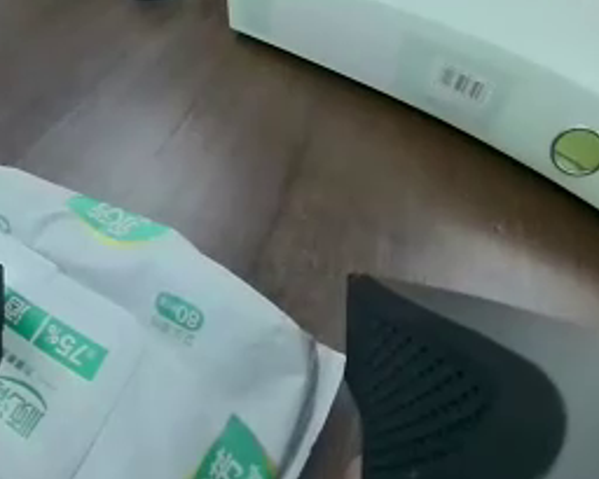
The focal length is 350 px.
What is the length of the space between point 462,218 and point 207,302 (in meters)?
0.13

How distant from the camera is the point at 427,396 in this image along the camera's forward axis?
76mm

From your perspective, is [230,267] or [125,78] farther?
[125,78]

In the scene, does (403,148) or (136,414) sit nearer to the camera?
(136,414)

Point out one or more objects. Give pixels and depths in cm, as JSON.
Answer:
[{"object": "pack", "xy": [106, 435], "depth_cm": 8.8}]

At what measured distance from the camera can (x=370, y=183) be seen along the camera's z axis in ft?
0.62

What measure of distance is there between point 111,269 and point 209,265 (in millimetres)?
32

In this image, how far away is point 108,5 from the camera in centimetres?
24.9

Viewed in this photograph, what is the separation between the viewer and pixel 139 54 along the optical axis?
21.6cm

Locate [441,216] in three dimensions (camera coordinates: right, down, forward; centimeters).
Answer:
(7.0, -0.9, 18.4)

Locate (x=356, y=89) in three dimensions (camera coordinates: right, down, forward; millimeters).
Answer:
(41, -92, 221)

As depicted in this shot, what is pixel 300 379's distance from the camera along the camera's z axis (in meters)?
0.11

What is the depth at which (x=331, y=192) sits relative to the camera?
0.18 metres

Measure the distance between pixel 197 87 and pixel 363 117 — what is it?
0.11 metres

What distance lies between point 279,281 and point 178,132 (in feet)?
0.33

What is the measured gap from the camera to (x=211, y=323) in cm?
10.9

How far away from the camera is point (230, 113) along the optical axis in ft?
0.65

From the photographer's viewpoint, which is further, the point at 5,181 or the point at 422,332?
the point at 5,181
